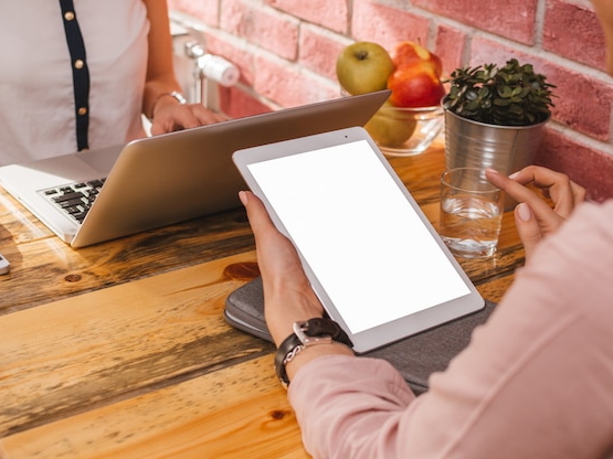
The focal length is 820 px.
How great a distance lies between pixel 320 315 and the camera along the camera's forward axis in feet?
2.82

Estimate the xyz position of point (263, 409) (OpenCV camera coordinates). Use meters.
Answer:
(-0.04, 0.18, 0.80)

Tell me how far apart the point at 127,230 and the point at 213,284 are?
0.17 m

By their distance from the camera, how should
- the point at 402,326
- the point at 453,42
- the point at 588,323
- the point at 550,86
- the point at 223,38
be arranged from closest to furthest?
the point at 588,323 → the point at 402,326 → the point at 550,86 → the point at 453,42 → the point at 223,38

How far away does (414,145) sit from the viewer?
4.70 feet

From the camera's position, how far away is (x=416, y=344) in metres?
0.88

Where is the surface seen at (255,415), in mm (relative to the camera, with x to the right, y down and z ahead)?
(-49, 179, 788)

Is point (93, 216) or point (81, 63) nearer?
point (93, 216)

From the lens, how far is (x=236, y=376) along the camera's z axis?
84 cm

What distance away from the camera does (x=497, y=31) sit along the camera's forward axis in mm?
1383

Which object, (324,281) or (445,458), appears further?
(324,281)

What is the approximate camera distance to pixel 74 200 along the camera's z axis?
3.86 ft

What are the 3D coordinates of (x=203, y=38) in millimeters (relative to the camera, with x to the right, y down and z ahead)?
(-276, -514, 2202)

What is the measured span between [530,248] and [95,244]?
56 cm

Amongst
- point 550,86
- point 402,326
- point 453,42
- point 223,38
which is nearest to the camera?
point 402,326

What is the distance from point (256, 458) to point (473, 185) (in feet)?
1.84

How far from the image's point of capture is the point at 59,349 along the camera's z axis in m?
0.87

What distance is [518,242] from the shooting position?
1.16 metres

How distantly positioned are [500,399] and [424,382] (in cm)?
30

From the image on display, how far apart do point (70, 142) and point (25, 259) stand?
1.91ft

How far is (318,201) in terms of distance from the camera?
3.23 ft

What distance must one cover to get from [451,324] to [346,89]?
25.1 inches

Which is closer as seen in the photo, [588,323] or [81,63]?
[588,323]
